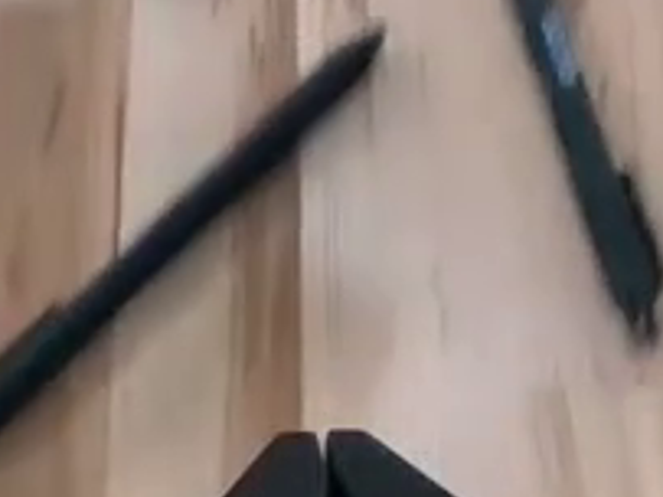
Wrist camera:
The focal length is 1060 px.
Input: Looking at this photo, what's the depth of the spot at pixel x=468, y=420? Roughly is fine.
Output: Approximately 23 cm.
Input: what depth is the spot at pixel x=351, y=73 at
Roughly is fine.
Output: Approximately 27 cm.
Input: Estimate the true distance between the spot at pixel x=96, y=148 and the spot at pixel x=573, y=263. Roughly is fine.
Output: Approximately 12 cm.
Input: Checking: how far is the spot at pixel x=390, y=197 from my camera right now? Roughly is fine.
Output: Approximately 25 cm.
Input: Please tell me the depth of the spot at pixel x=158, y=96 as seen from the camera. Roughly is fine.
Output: Approximately 27 cm.
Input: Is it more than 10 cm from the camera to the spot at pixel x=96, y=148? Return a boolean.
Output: True
